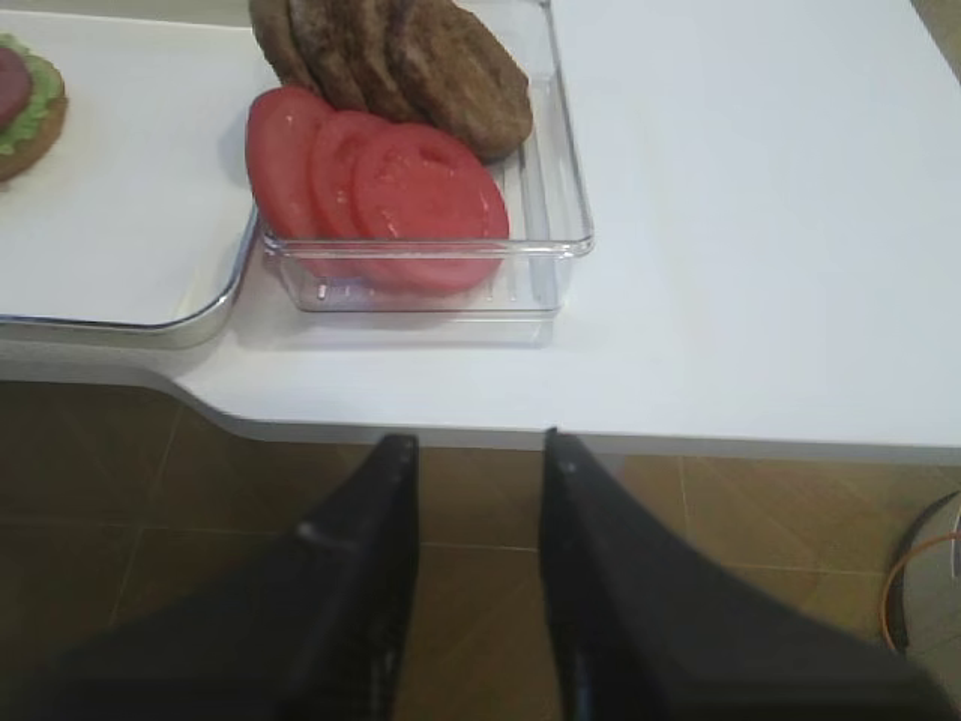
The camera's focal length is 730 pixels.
[request] Report the horizontal and vertical correction that brings the gripper in line with the tomato slice located at (349, 131). A rough figure will do. Tell me briefly.
[reply] Shift 2 inches to the left and 1 inch up.
[request] Question for the scene: gripper goes 6.2 inches ahead in its facing direction — is the tomato slice located at (349, 131) still beyond it?
[reply] Yes
